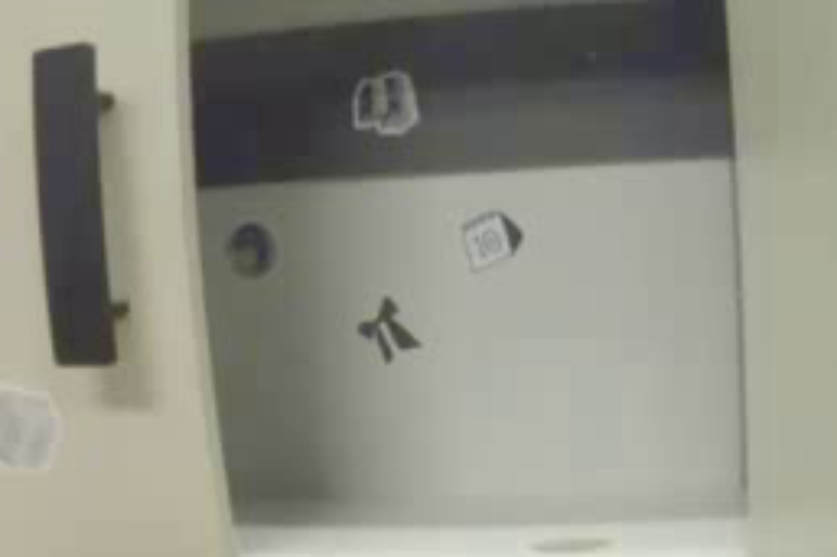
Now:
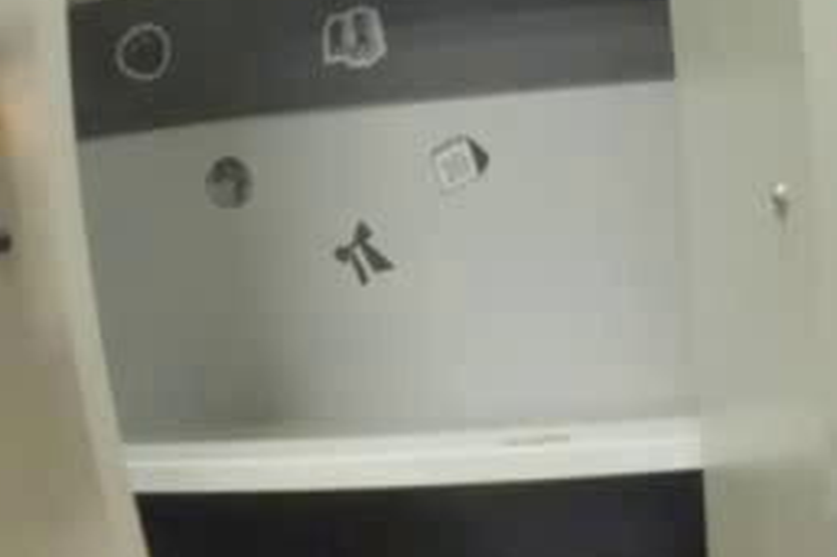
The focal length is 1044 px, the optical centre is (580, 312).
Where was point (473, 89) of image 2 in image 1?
[509, 162]
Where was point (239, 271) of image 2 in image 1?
[256, 345]
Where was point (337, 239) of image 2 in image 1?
[361, 314]
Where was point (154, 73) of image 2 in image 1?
hidden
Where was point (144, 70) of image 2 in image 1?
hidden
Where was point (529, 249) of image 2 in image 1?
[563, 331]
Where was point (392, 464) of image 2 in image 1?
out of view
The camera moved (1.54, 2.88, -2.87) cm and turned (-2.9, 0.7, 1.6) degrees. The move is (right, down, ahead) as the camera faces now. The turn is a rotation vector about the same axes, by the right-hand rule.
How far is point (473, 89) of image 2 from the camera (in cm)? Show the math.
In image 1: (509, 162)
Lens distortion: too large to triangulate
Depth by eye ≈ 67.2 cm
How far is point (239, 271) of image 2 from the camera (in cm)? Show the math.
In image 1: (256, 345)
Lens distortion: too large to triangulate
Depth by eye ≈ 70.7 cm
